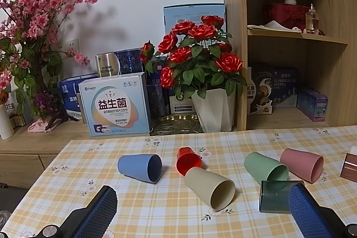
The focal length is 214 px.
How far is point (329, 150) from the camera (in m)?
0.606
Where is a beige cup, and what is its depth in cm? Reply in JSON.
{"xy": [210, 184], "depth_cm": 41.4}
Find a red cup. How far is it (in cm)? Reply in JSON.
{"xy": [188, 160], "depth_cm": 55.2}
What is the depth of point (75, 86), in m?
0.938
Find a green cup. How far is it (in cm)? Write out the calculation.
Pixel: (264, 167)
Opposite edges: (260, 184), (270, 157)
Size in pixels = √((270 - 260)² + (184 - 157)²) = 29 px
Real size ≈ 6.6 cm
Depth = focal length × real size / size in pixels = 214 × 6.6 / 29 = 48.7 cm
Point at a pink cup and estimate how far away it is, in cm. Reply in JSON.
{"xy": [301, 164], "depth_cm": 47.5}
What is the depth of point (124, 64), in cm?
83.0
